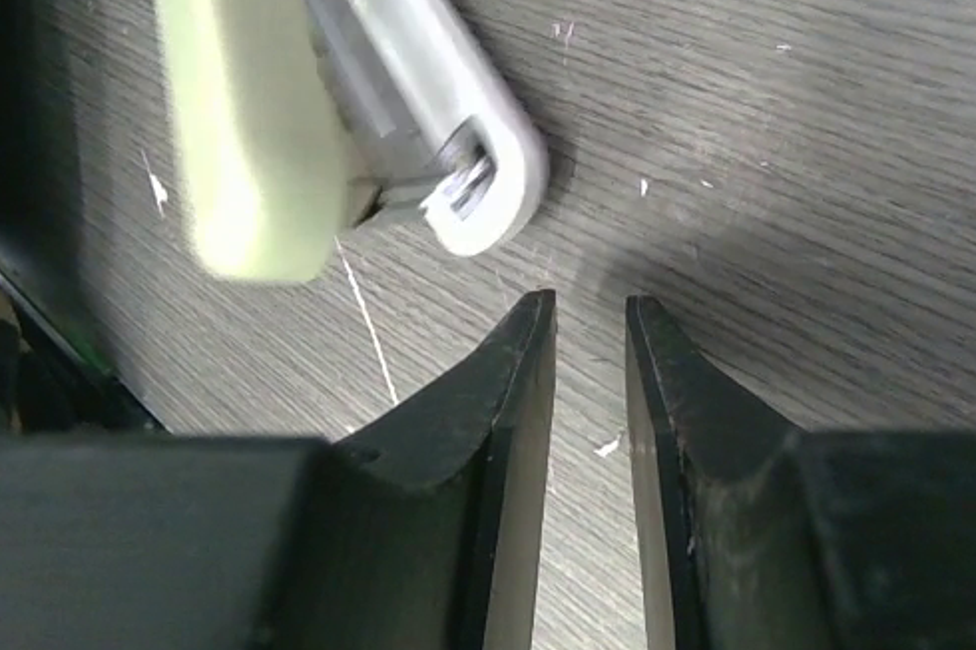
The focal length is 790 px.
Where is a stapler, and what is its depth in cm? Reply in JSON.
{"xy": [339, 104], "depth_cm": 12.9}
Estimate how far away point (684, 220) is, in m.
0.14
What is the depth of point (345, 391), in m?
0.22
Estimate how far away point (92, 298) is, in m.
0.32
